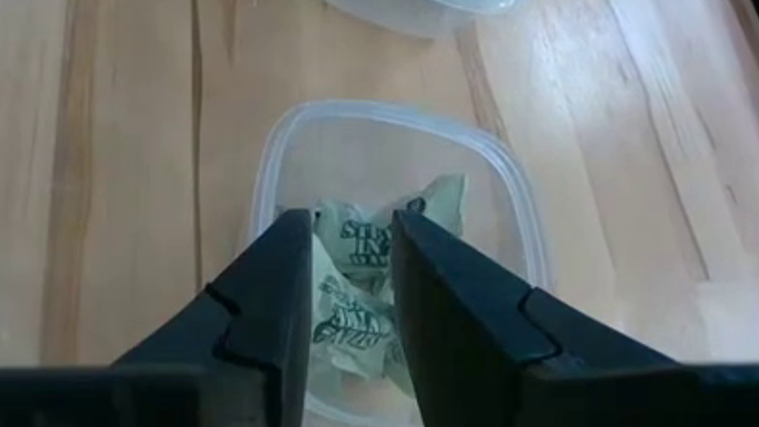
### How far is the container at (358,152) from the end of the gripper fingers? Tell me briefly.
Distance from the fingertips to the container at (358,152): 0.073 m.

